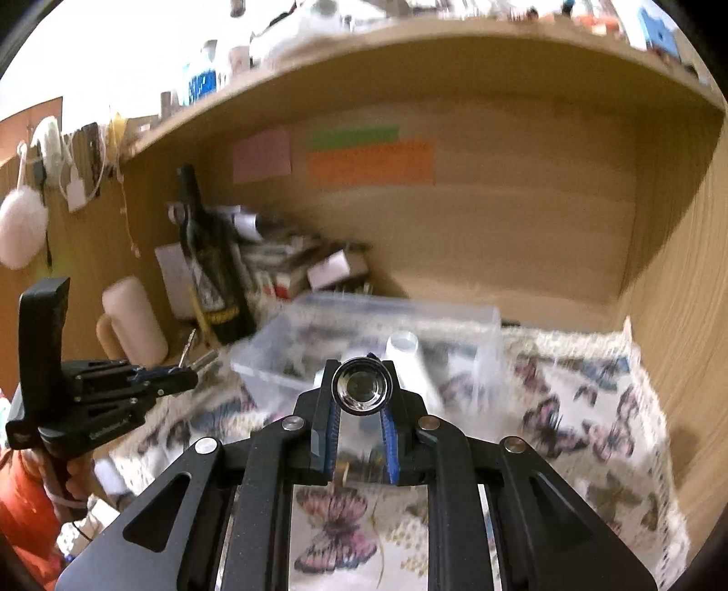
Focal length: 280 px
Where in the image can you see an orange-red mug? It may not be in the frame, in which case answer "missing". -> missing
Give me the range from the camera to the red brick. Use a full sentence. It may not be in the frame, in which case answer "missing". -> missing
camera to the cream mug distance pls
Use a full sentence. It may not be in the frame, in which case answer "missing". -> From the viewpoint of this photo, the cream mug is 13.7 inches away.
